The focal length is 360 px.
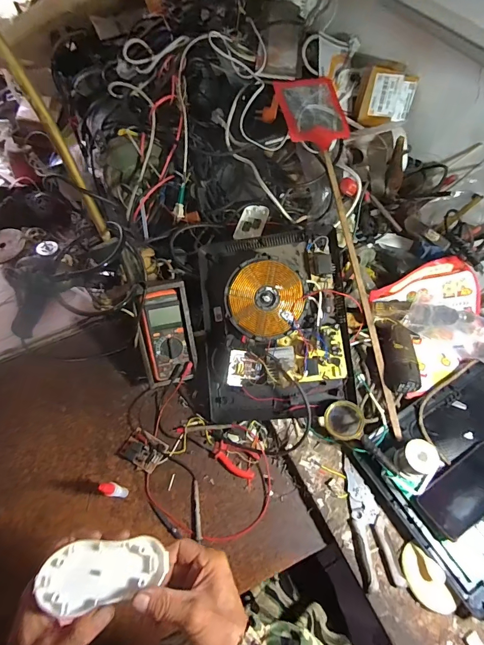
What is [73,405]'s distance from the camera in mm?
733

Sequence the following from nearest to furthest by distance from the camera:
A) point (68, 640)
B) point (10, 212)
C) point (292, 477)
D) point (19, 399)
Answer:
point (68, 640) < point (292, 477) < point (19, 399) < point (10, 212)

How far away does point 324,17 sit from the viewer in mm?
874

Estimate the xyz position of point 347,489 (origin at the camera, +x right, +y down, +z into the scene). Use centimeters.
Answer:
(18.5, 29.3, 62.9)

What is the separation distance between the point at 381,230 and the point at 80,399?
739 millimetres

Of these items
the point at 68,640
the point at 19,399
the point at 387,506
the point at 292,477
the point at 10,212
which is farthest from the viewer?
the point at 10,212

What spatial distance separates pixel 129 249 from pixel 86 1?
1.025 m

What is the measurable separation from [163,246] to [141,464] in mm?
455

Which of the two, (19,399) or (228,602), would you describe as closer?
(228,602)

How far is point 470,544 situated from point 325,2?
1.189 metres

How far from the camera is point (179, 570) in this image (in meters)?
0.398

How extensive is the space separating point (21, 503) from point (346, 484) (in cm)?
58.5

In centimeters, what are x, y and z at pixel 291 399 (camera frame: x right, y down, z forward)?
(9.5, 14.9, 68.8)

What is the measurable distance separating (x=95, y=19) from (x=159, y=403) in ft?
4.069

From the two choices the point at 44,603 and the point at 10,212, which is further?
the point at 10,212

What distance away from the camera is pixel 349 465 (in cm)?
64.4

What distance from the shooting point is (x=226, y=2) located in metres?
0.908

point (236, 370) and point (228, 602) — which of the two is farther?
point (236, 370)

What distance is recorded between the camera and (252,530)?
63.5 cm

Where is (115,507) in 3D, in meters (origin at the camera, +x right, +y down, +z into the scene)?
(-0.230, 0.336, 0.651)

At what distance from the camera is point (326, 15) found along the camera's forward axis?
0.872m

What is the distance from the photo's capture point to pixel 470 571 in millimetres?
555

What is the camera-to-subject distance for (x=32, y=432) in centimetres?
70.7
